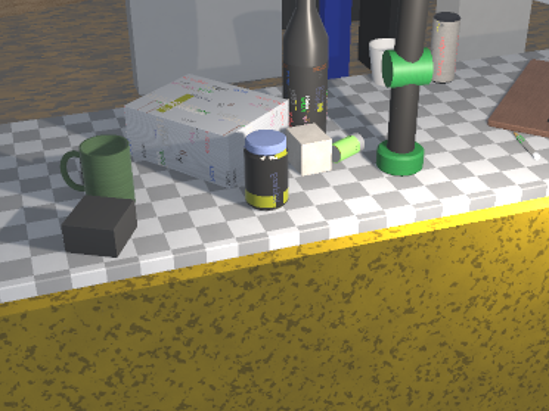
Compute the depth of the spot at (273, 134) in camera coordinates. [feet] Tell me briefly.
Its depth is about 4.0 ft.
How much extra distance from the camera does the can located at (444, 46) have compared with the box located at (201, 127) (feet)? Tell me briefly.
Around 1.1 ft, I think.
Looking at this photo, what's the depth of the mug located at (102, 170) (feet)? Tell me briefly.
It's about 3.9 ft away.
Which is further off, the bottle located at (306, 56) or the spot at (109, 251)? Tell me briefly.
The bottle located at (306, 56) is the farther one.
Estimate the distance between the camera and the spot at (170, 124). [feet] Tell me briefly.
I'd estimate 4.3 ft.
